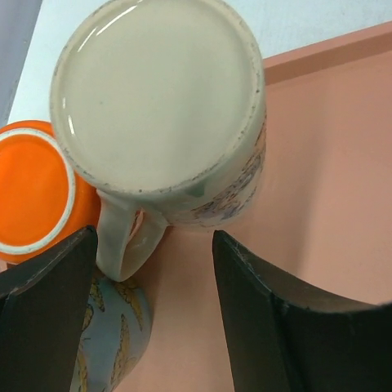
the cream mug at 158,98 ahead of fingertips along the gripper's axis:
0.8 centimetres
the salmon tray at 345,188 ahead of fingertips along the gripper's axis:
6.3 centimetres
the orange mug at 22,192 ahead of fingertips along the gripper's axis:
3.0 centimetres
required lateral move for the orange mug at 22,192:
Left
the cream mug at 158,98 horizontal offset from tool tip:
Right: 0.3 centimetres
